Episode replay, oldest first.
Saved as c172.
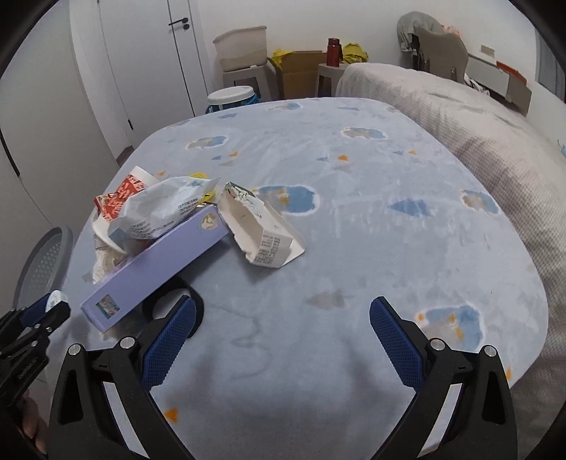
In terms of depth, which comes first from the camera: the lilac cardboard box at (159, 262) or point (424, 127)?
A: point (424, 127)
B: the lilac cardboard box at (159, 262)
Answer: B
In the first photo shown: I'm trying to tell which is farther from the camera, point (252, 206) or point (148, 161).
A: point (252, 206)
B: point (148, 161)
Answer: B
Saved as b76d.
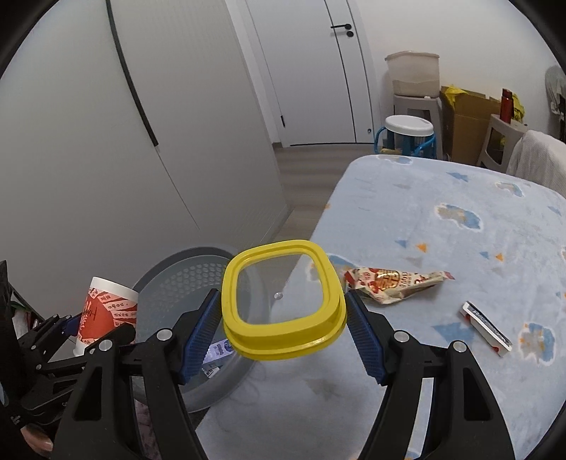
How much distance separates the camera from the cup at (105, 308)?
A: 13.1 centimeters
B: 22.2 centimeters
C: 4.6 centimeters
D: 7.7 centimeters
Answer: A
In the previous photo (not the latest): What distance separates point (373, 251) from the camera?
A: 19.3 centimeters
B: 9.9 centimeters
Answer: A
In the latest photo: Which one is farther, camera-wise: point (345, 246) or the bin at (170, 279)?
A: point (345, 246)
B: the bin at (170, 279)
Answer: B
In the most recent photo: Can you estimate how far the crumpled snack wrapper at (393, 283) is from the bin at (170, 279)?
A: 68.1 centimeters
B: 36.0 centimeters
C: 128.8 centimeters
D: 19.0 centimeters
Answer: B
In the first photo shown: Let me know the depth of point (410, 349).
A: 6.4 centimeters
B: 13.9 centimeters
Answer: A
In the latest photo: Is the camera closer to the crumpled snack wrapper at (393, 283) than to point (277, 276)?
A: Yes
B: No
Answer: A
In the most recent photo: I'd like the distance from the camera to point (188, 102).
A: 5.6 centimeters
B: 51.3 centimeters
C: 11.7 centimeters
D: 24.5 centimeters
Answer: B
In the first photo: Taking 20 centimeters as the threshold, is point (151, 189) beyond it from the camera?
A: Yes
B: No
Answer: B
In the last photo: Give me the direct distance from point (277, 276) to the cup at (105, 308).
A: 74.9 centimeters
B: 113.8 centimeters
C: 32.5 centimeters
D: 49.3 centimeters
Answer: A
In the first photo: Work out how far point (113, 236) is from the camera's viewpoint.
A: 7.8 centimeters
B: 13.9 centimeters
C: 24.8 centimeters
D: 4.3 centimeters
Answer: B
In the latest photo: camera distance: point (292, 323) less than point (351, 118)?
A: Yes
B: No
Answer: A
